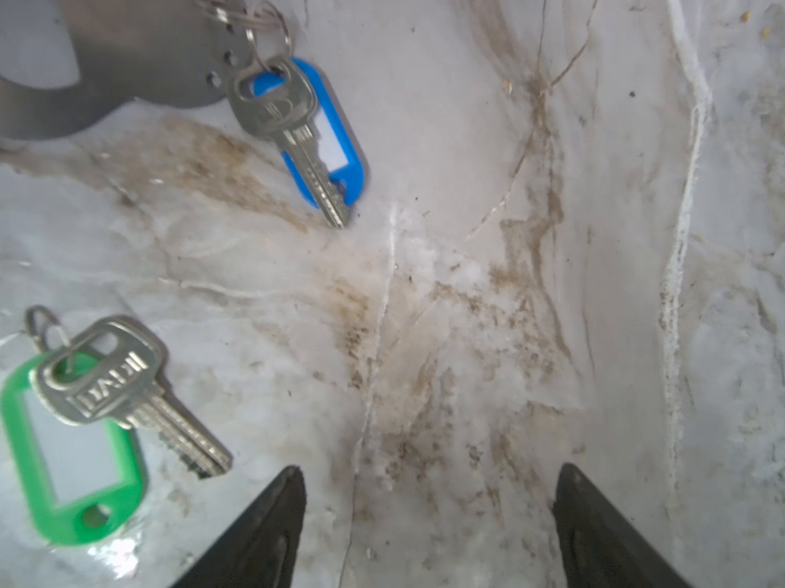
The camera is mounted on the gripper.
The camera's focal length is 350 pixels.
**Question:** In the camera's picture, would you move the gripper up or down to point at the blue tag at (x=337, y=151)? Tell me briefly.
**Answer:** The answer is up.

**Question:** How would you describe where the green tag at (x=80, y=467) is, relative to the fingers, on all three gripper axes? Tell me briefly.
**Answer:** Travel 93 mm left, 5 mm up and 2 mm forward.

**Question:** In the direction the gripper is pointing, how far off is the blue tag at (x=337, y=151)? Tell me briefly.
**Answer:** That'd be 62 mm.

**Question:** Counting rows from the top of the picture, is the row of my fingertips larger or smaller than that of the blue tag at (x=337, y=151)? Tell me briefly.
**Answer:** The row number is larger for the fingertips.

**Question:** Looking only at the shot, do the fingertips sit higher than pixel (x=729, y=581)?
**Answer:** Yes.

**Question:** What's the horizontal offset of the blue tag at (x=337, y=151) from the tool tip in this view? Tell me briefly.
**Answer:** Probably 29 mm left.

